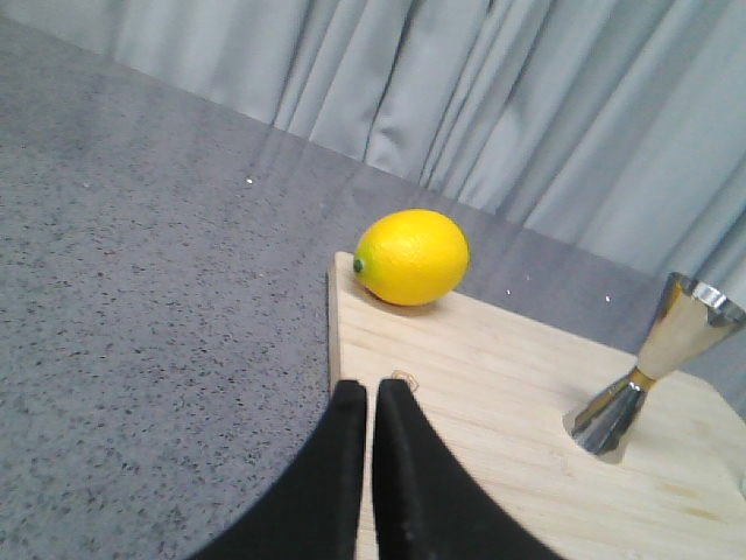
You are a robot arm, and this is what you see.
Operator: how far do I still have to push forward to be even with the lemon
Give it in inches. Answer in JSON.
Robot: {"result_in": 10}
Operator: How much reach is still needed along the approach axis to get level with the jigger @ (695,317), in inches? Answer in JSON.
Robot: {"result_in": 7}
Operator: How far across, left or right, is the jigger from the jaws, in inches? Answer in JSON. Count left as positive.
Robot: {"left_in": -7}
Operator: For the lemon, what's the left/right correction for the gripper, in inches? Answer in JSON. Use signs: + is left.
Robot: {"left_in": -1}
